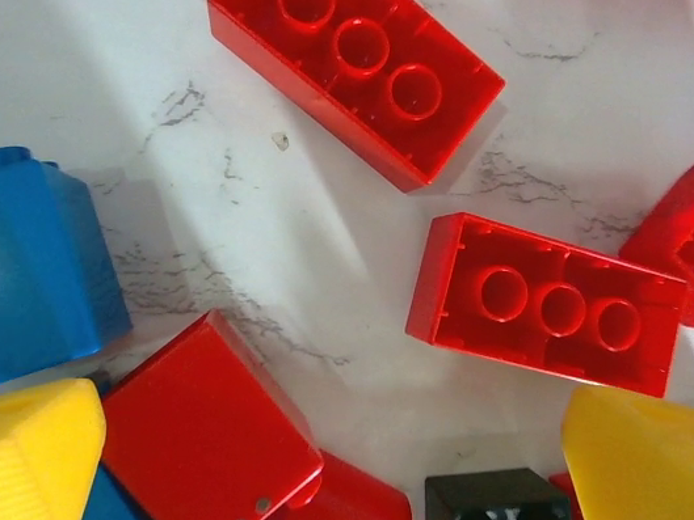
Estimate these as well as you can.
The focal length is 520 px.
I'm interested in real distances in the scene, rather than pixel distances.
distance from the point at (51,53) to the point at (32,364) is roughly 7.8 centimetres
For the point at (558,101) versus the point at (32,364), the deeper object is the point at (558,101).
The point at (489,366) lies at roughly 14.6 centimetres from the camera.
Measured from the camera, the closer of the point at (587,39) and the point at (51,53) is the point at (51,53).
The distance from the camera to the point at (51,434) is 7.9 centimetres.
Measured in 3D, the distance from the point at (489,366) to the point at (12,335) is 11.6 centimetres.
